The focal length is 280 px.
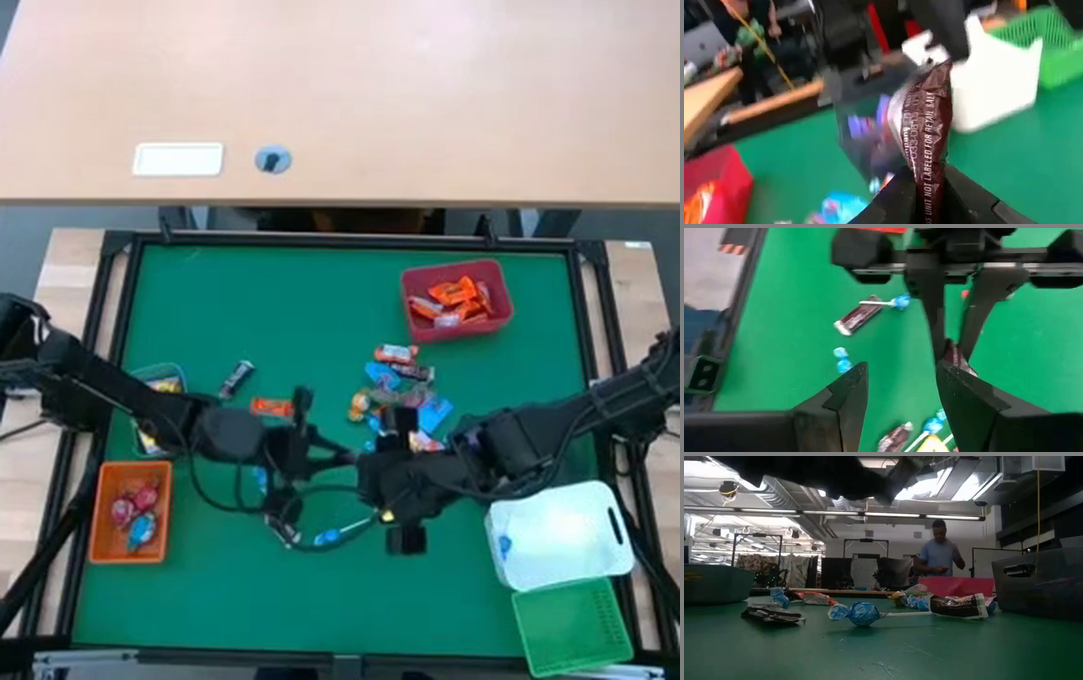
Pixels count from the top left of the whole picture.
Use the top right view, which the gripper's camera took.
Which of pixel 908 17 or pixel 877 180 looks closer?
pixel 877 180

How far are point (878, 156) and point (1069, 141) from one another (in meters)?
0.21

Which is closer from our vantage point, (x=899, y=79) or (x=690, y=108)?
(x=899, y=79)

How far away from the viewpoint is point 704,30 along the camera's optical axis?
1925 millimetres

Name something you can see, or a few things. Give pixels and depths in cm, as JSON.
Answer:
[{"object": "dark brown candy bar", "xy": [925, 145], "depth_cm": 9.2}]

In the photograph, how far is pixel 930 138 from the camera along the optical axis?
9.2 centimetres

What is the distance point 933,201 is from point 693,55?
7.569 feet

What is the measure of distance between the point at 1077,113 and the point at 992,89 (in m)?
0.10

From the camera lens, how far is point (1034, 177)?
0.28 metres

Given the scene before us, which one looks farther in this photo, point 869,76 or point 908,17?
point 908,17

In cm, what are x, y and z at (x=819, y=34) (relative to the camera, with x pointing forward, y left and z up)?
(48.9, 10.9, 13.1)

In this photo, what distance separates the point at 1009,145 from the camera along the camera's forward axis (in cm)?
32.7

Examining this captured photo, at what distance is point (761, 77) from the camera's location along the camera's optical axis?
6.710 ft

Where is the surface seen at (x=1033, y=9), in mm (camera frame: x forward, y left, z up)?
(493, -261, 178)

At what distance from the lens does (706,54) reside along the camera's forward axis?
6.421 ft

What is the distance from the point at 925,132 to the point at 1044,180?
24.0cm

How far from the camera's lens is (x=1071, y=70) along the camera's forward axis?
0.37 m

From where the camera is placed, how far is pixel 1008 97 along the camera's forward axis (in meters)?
0.35
